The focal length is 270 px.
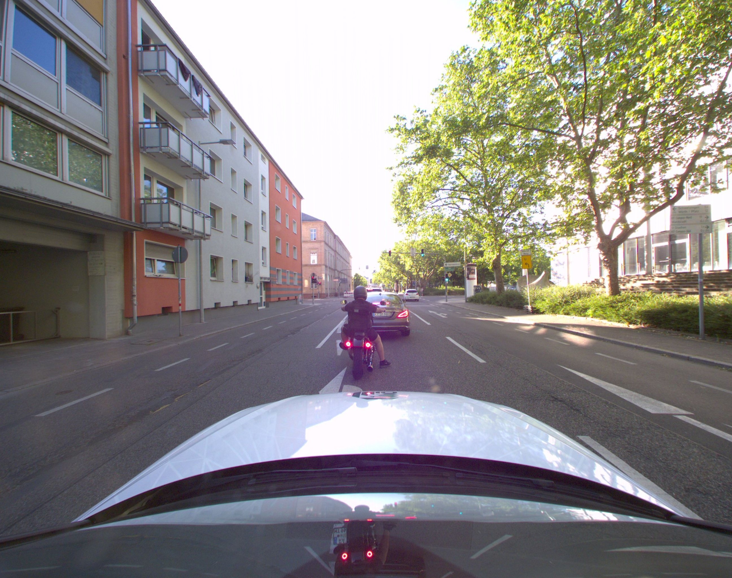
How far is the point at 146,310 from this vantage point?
10.2 meters

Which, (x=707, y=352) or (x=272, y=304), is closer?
(x=707, y=352)

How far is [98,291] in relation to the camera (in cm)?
890

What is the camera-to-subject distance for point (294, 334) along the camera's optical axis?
9.76 m

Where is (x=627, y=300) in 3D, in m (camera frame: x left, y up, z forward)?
(-9.54, -0.50, 10.20)

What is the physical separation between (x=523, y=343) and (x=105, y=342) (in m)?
12.5

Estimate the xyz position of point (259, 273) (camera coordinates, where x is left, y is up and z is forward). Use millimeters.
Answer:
(8219, 1008, 20119)

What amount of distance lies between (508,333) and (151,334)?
1264 centimetres

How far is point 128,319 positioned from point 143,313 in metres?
0.53

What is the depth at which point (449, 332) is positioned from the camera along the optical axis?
9.31 meters

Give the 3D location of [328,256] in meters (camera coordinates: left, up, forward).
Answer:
(8.36, 6.12, 54.25)

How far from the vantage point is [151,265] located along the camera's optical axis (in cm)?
1093

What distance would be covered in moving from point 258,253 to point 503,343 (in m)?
17.8

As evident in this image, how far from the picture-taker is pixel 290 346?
25.4 feet

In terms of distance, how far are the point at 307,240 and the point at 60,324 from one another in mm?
40817

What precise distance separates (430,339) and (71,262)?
11956 millimetres

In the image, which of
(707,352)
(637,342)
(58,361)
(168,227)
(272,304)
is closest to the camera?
(707,352)

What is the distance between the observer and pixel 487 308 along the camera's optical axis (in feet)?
62.5

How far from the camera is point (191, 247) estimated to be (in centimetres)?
1273

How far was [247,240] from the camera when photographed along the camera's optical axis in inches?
753

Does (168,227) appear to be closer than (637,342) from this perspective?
No

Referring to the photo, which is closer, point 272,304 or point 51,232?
point 51,232

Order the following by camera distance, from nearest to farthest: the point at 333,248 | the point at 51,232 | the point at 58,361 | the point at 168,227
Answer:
1. the point at 58,361
2. the point at 51,232
3. the point at 168,227
4. the point at 333,248
